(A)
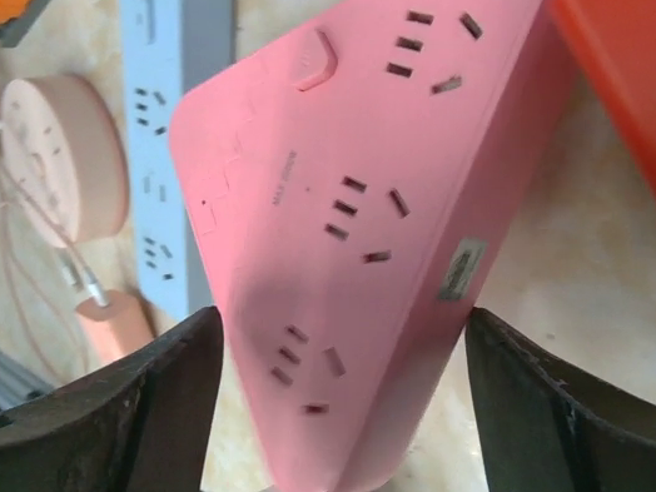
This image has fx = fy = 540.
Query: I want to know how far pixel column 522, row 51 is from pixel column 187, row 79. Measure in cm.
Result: 14.4
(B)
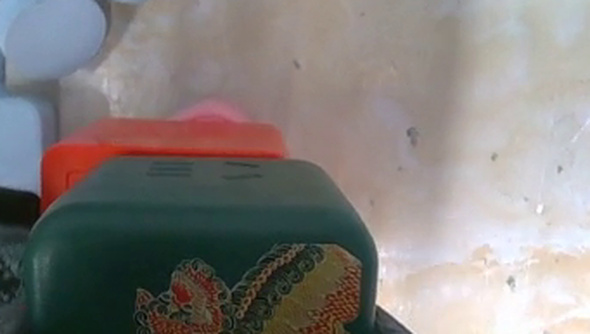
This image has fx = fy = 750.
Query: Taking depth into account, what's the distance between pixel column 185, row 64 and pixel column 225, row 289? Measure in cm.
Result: 16.0
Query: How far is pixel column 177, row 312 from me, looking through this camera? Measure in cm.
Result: 11.3
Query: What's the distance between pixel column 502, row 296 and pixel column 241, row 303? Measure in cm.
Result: 15.3
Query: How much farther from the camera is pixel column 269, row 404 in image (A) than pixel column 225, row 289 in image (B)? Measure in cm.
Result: 3.2
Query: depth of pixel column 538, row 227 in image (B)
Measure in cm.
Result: 24.0
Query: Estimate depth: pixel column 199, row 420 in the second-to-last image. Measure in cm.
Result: 12.6
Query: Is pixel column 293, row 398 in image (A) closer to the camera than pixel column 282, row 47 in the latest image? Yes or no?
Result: yes
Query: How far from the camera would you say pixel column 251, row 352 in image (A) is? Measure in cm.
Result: 15.2
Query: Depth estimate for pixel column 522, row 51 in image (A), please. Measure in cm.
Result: 10.3
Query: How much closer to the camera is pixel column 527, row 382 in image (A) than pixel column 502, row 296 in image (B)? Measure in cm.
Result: 15.2
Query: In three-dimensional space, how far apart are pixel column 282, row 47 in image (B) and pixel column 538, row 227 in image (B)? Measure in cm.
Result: 10.0
